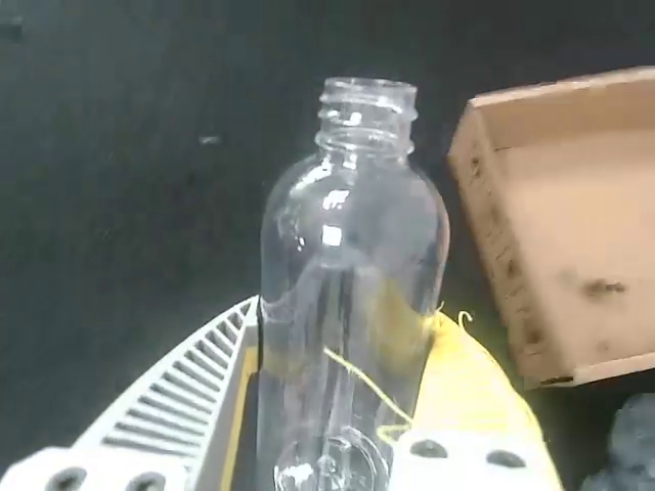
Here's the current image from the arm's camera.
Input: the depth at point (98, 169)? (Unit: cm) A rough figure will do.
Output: The camera is 31 centimeters from point (98, 169).
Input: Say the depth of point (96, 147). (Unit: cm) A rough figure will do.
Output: Its depth is about 32 centimeters.
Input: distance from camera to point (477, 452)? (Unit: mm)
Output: Roughly 74 millimeters.
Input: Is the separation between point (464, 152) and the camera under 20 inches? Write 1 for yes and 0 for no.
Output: 1
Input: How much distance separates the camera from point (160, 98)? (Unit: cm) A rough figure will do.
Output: The camera is 33 centimeters from point (160, 98).
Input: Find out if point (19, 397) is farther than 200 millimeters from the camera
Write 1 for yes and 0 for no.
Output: 1
